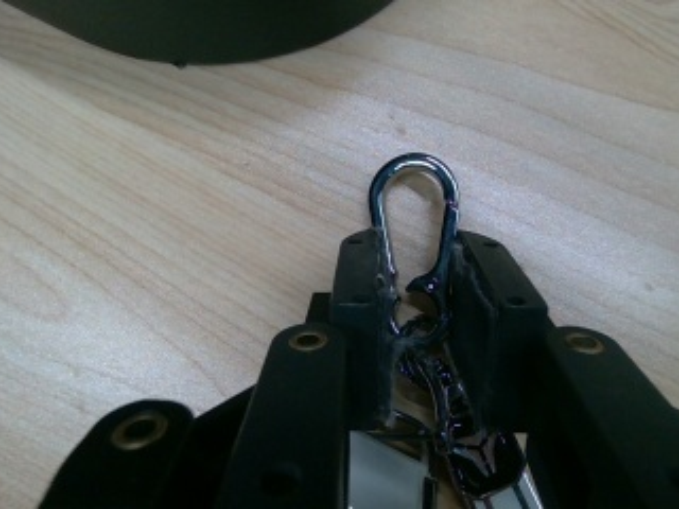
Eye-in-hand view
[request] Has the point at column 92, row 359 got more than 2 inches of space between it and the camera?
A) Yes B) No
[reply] A
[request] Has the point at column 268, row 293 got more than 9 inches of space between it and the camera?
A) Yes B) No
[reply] B
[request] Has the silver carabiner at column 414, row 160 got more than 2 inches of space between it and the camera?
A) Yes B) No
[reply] A
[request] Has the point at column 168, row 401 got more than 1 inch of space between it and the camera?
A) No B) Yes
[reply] B
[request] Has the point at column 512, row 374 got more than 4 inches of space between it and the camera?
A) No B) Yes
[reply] A
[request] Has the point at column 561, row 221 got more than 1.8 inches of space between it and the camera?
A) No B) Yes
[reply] B
